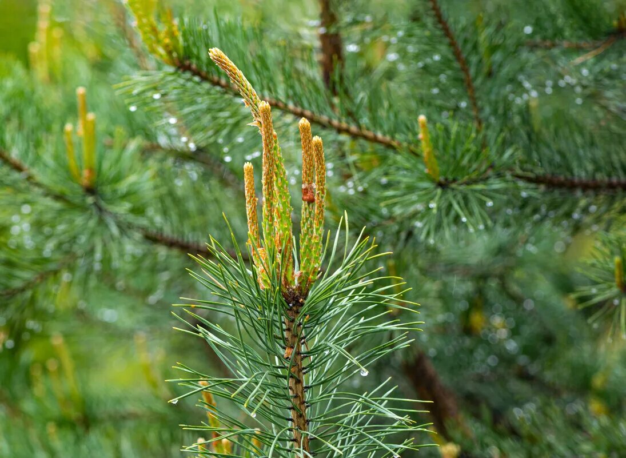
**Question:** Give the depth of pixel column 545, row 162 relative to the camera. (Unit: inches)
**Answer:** 26.0 in

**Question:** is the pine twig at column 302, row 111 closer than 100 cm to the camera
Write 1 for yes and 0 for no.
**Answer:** 1

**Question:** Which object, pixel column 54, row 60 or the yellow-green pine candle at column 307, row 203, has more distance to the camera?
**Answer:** pixel column 54, row 60

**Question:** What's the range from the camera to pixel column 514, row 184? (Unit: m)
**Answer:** 0.624 m

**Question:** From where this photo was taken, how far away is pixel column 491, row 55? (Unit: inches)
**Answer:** 26.7 in

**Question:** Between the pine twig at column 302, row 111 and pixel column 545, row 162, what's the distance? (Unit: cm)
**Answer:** 18.3 cm

